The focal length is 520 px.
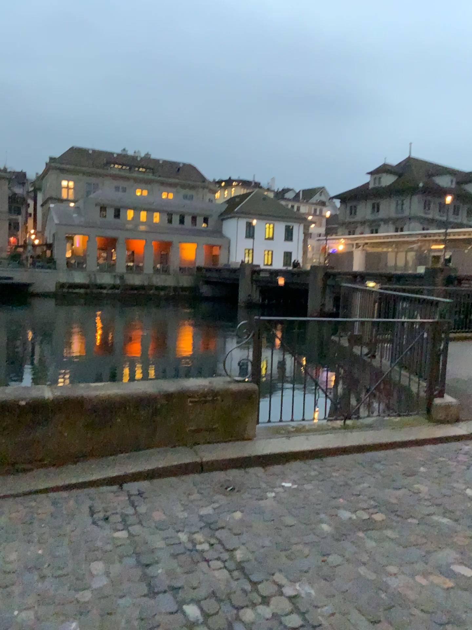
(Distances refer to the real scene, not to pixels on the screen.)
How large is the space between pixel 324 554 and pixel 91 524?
1305 mm

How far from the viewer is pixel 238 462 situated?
13.3 feet

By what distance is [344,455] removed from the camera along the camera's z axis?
4.29 m

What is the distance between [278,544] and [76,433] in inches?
72.8

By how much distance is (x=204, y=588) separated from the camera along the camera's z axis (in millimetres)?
2342

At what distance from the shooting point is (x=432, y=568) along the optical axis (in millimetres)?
2555

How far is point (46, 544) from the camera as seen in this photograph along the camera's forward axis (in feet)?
8.88

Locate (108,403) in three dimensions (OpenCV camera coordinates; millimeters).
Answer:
(-975, 733, 4000)

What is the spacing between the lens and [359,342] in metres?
4.98

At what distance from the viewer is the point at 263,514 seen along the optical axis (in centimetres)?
313

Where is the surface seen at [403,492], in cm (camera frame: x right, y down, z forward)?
(114, 124, 352)

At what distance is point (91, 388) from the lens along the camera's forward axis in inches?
154

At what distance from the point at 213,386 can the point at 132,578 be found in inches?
79.1

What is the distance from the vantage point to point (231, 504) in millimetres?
3266

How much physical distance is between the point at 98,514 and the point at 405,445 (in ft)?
9.12

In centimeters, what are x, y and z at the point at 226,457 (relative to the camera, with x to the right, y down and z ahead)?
(-7, 118, 409)

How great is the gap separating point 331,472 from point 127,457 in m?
1.53
